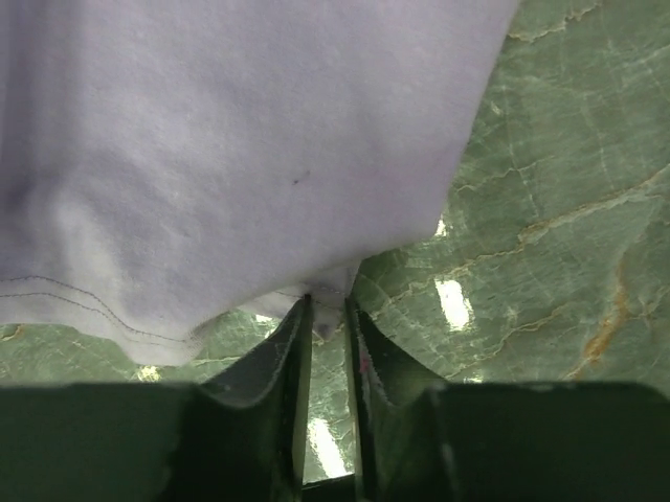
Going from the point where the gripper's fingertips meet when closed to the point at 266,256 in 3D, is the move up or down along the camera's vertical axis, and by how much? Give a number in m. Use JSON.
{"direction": "up", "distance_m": 0.019}

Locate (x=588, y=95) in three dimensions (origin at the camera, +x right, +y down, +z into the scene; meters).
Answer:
(0.080, -0.049, 0.127)

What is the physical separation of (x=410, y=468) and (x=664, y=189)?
0.481 ft

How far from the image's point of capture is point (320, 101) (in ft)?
0.42

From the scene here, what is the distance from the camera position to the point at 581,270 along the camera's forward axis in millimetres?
144

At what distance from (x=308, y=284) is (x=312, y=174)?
0.04 metres

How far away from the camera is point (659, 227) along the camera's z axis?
5.46 inches

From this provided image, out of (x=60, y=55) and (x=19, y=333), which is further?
(x=19, y=333)

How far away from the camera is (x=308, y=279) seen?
0.488ft

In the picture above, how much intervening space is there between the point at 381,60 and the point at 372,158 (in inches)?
1.17

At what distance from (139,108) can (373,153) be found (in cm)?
7.7

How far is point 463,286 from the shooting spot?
148 millimetres

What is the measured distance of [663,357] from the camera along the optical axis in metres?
0.15

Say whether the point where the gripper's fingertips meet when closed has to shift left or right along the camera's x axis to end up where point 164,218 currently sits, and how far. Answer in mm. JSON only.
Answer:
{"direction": "left", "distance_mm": 56}

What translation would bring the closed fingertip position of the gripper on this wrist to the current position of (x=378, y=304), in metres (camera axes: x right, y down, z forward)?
(0.019, -0.001, 0.003)

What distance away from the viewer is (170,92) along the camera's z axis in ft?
0.42

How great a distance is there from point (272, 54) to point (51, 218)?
0.10 m

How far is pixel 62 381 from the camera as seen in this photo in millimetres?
169

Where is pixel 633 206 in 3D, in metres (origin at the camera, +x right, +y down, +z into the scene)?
(0.102, -0.015, 0.137)

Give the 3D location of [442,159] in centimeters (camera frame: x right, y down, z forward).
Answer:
(3.6, -3.0, 13.4)

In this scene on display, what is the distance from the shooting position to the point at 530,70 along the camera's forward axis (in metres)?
0.13

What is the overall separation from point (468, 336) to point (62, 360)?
0.16m

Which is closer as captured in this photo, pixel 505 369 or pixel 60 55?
pixel 60 55

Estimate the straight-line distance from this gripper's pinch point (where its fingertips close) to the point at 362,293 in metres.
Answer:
0.01
